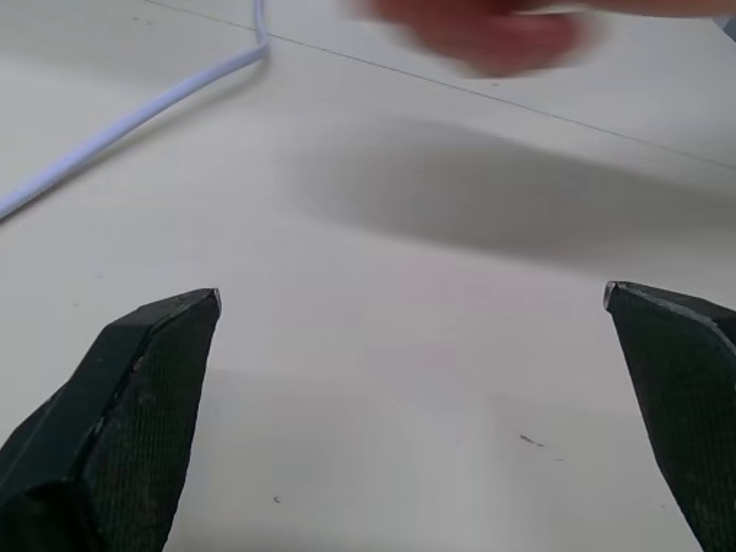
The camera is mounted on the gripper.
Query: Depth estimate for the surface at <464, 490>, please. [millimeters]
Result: Close to 122 millimeters.
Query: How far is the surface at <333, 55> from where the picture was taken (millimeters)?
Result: Roughly 269 millimeters.
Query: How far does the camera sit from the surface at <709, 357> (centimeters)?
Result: It's about 7.5 centimeters away.
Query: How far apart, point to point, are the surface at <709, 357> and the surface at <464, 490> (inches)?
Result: Somewhere around 2.5 inches.
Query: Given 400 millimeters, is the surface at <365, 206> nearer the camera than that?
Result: Yes.
